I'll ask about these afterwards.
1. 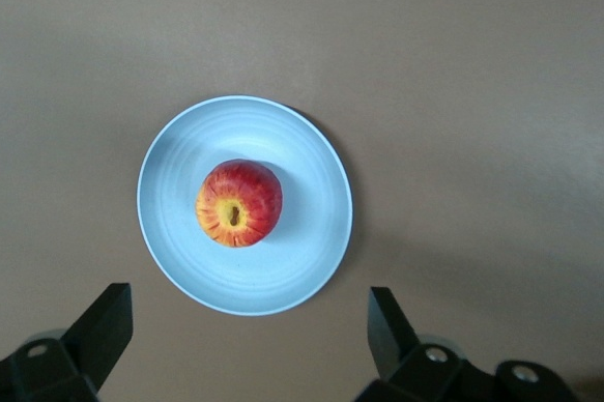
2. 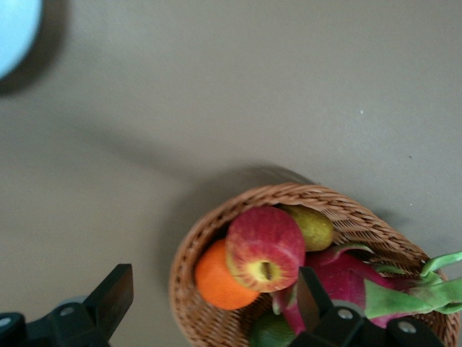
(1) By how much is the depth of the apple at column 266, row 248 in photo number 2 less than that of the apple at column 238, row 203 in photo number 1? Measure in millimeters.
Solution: 90 mm
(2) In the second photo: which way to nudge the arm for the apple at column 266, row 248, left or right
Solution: right
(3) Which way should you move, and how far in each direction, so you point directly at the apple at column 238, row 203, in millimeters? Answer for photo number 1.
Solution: left: 20 mm, then up: 13 mm
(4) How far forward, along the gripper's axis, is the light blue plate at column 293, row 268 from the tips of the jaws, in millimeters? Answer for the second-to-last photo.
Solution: 197 mm
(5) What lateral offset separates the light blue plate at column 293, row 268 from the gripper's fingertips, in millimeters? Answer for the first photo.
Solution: right: 26 mm
